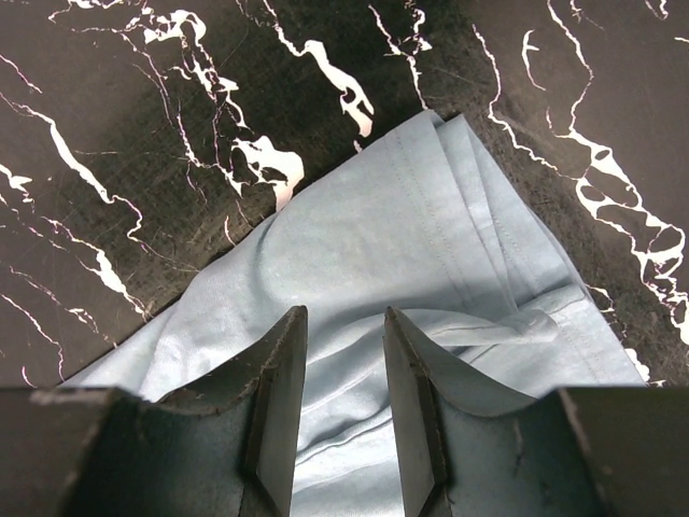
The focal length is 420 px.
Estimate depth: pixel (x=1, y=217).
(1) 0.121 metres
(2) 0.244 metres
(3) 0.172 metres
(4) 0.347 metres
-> 2
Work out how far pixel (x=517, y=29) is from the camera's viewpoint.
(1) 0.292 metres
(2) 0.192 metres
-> 2
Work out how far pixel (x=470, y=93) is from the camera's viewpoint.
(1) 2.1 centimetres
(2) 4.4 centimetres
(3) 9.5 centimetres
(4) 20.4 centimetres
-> 4
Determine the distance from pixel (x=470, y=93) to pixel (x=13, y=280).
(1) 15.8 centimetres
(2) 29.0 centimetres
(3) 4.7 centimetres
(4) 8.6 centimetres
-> 2
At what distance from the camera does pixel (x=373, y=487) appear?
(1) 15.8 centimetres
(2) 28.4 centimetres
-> 2
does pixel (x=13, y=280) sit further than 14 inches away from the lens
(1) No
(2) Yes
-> 1
